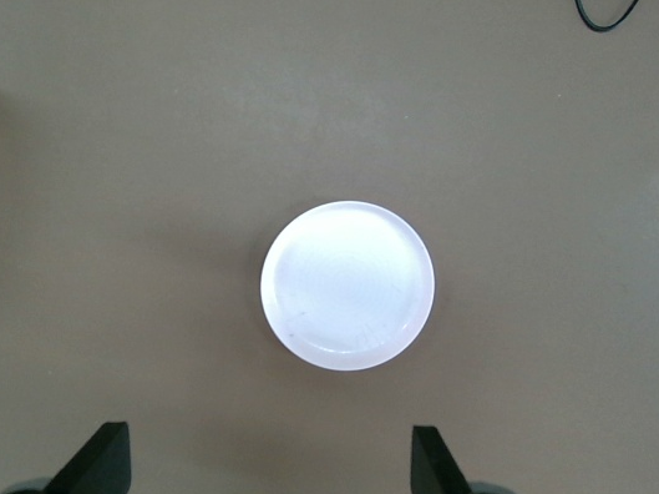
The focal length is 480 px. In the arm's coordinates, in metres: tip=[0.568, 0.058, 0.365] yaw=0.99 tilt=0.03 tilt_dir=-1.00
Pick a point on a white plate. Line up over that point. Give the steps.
White plate: pixel (346, 283)
Where the gripper would land: (298, 267)
Offset right in the picture ≈ 0.053 m
Offset up in the picture ≈ -0.019 m
Picture right, in the arm's axes = (cos(yaw), sin(yaw)) = (cos(0.99), sin(0.99)) = (0.549, 0.836)
Picture up, in the arm's axes = (-sin(yaw), cos(yaw)) = (-0.836, 0.549)
Move = offset right × picture right + offset up × picture up = 0.053 × (0.549, 0.836) + (-0.019) × (-0.836, 0.549) = (0.045, 0.034) m
Goal = tip + move = (0.568, 0.058) + (0.045, 0.034) = (0.613, 0.092) m
Distance to move = √(0.045² + 0.034²) = 0.056 m
Already lined up (within 0.02 m)? 0.056 ≥ 0.02, so no
